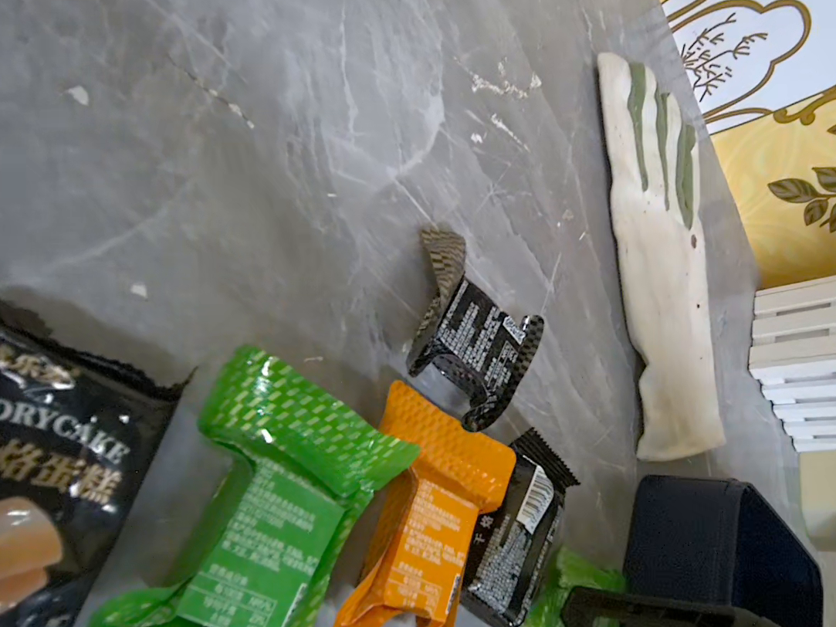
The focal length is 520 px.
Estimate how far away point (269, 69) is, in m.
0.178
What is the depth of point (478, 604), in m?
0.206
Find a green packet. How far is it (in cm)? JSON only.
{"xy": [242, 597], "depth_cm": 14.1}
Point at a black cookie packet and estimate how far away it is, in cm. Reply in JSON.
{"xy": [514, 533], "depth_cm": 21.8}
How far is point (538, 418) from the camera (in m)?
0.265
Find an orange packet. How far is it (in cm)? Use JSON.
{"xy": [452, 484], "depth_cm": 20.6}
